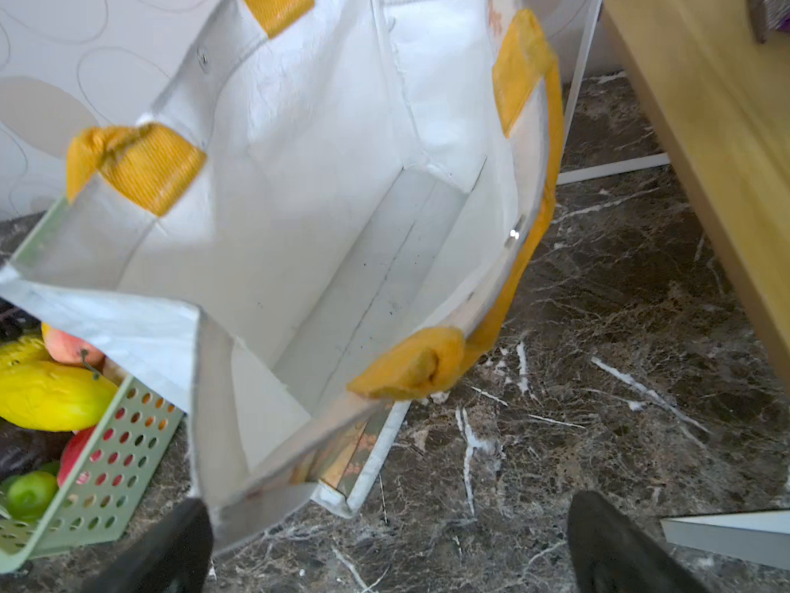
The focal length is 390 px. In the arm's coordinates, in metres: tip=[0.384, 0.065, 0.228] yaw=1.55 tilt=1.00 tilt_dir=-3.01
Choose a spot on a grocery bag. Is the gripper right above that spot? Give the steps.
Grocery bag: at (286, 244)
Going straight down, the gripper lands at: (454, 521)
Error right in the picture ≈ -0.117 m
Error up in the picture ≈ 0.192 m
Picture right, in the arm's axes = (cos(yaw), sin(yaw)) = (cos(1.55), sin(1.55)) = (0.021, 1.000)
Picture up, in the arm's axes = (-sin(yaw), cos(yaw)) = (-1.000, 0.021)
Move = error right × picture right + error up × picture up = -0.117 × (0.021, 1.000) + 0.192 × (-1.000, 0.021) = (-0.194, -0.113) m
Goal = tip + move = (0.384, 0.065) + (-0.194, -0.113) = (0.190, -0.048) m
Length of the move = √((-0.194)² + (-0.113)²) = 0.225 m
Lined up (within 0.02 m)? 0.225 ≥ 0.02, so no
